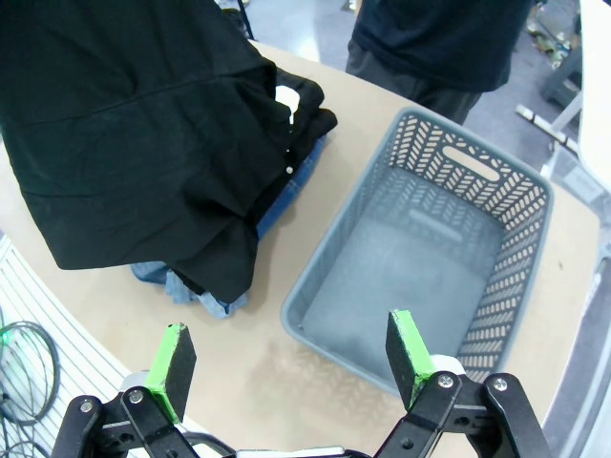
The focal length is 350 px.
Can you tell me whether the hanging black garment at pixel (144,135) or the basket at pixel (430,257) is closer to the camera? the hanging black garment
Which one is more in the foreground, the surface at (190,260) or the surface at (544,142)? the surface at (190,260)
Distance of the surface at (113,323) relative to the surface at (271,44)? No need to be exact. roughly 73 inches
